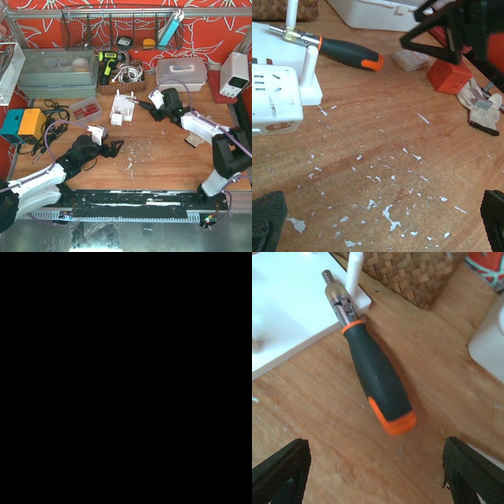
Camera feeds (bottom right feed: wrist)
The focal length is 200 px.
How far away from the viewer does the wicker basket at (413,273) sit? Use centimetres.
It's roughly 22.5 centimetres from the lens.
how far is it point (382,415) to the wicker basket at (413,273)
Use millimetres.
Just about 158 millimetres.
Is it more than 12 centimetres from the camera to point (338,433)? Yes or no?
Yes
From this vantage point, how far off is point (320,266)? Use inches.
Looks like 9.4 inches.
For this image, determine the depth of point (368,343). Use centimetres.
It's 20.1 centimetres away.
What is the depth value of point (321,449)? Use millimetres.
Close to 192 millimetres.
